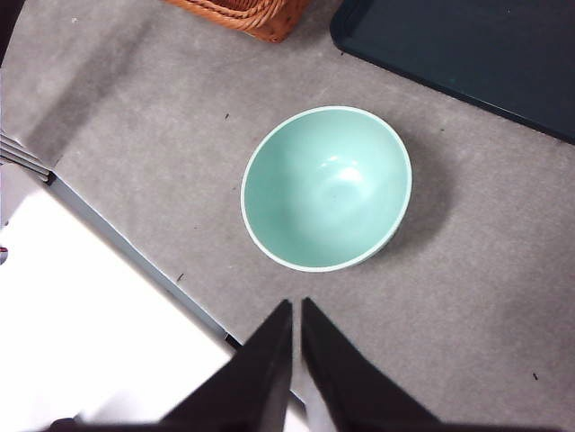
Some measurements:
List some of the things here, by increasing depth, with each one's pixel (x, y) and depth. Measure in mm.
- black tray: [511, 59], 308 mm
- mint green bowl: [328, 187], 330 mm

